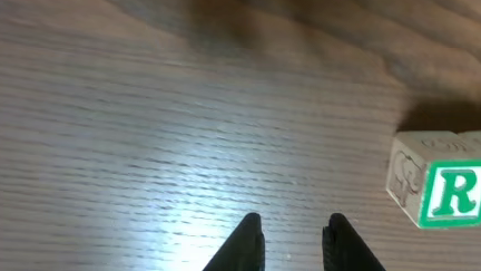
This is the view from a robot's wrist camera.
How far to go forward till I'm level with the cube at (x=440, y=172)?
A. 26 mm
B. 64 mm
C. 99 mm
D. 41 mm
D. 41 mm
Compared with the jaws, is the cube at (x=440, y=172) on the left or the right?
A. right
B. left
A. right
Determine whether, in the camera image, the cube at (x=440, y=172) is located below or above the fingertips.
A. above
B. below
A. above
